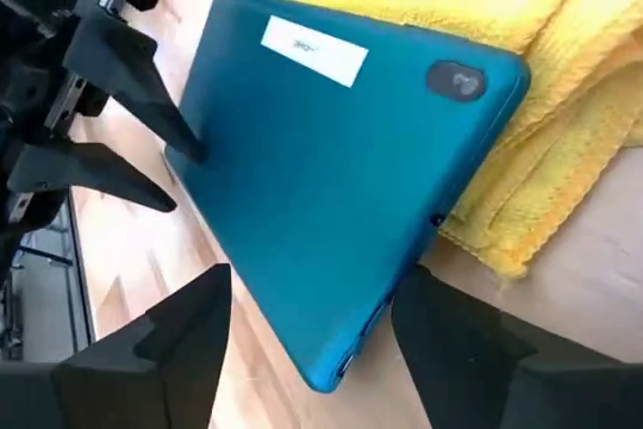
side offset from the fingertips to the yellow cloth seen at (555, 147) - 56 millimeters right.
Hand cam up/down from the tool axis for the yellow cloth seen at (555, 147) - Up.
